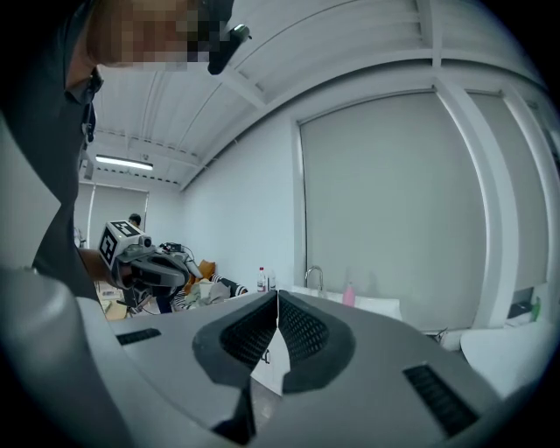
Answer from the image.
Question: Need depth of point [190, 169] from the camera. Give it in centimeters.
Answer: Approx. 257.3 cm

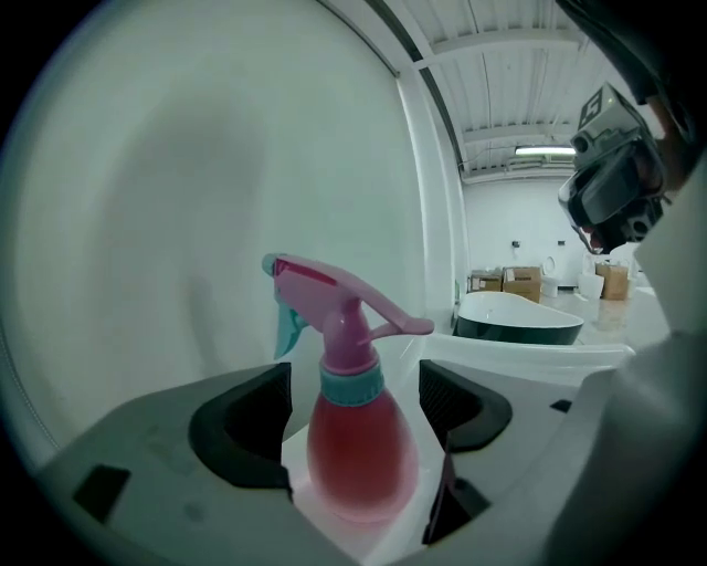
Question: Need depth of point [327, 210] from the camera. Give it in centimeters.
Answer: Approx. 40.1 cm

